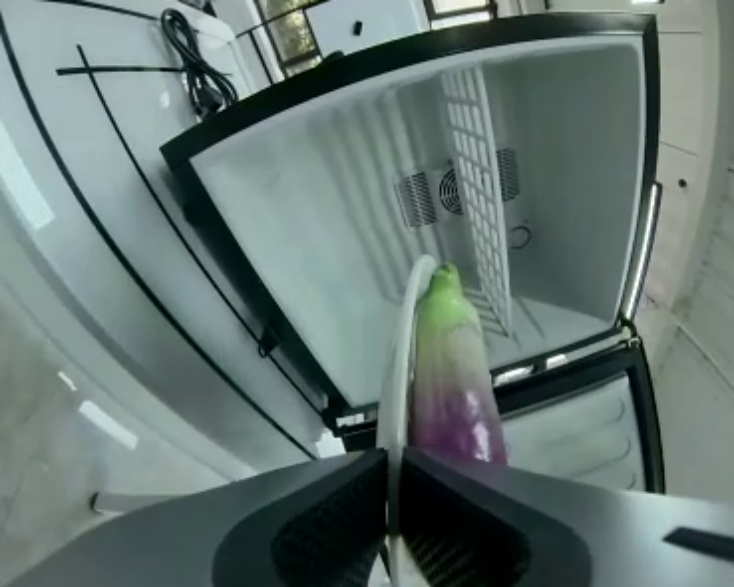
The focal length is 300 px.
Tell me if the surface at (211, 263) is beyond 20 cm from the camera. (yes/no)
yes
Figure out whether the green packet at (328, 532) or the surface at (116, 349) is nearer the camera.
I can't tell, because I don't see any green packet.
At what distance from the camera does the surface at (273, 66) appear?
Depth: 243.0 cm.
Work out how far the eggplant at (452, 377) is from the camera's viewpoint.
11.2 cm from the camera.
